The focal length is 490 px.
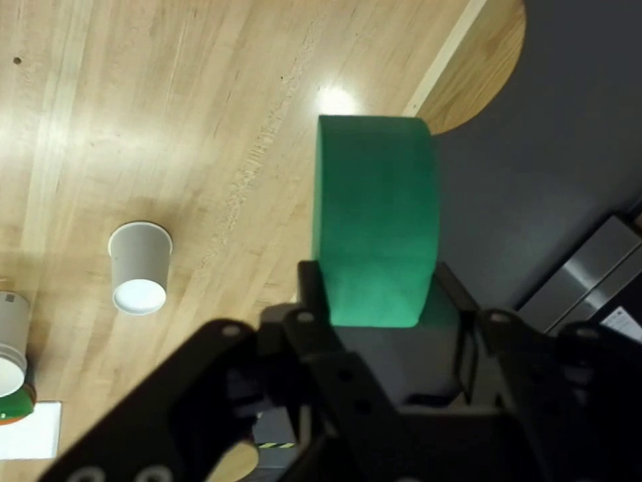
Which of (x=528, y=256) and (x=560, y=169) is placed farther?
(x=528, y=256)

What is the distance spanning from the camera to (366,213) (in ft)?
0.520

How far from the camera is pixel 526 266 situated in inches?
110.43

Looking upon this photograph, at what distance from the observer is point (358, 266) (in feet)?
0.517

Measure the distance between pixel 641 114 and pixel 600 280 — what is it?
0.875 meters

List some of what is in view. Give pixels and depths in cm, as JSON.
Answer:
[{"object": "green block", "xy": [376, 220], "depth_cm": 15.8}]

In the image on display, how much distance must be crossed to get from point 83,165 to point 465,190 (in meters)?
1.987

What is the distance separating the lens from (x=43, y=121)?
0.491 m

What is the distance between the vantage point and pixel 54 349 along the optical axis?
0.707 meters

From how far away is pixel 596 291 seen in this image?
2.715 meters

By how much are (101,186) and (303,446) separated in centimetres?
53.7

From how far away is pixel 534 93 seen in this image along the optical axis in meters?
2.046

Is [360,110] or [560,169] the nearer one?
[360,110]

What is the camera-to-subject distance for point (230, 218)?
2.114 feet

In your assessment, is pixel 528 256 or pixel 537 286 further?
pixel 537 286

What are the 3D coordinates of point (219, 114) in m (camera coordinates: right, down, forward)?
(-0.115, -0.142, 0.544)

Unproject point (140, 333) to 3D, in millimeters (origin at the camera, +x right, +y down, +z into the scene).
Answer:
(-277, 141, 734)

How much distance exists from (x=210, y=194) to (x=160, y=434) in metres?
0.547
